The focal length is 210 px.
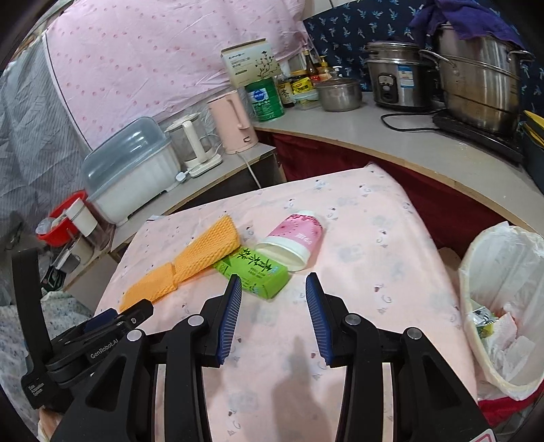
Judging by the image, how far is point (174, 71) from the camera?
2.144 ft

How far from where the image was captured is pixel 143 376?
0.163 ft

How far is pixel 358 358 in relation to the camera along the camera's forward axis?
5.7 centimetres

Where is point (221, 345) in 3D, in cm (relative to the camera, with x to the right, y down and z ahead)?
(-2.0, 4.4, 7.0)

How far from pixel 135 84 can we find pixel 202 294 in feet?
2.960

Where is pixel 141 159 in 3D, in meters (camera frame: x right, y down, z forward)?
(-0.457, -0.241, 0.601)

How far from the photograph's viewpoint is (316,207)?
362 mm

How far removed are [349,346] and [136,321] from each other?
0.182 meters

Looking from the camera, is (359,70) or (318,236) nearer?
(318,236)

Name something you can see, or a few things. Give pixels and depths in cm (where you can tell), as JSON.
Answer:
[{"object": "lined trash bin", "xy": [503, 272]}, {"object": "counter", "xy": [425, 153], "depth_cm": 33.6}, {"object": "large steel pot", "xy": [483, 88]}, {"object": "rice cooker", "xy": [394, 82], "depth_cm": 46.7}]

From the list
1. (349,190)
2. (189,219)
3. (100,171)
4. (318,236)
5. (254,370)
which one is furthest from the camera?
(100,171)

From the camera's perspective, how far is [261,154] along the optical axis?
2.339ft

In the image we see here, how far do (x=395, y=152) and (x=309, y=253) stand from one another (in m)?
0.301

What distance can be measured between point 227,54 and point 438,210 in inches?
35.34

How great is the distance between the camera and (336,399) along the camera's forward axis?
0.148 meters

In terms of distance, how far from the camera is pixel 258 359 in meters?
0.205

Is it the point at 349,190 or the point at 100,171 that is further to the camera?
the point at 100,171

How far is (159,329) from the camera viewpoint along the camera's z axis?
0.268 m
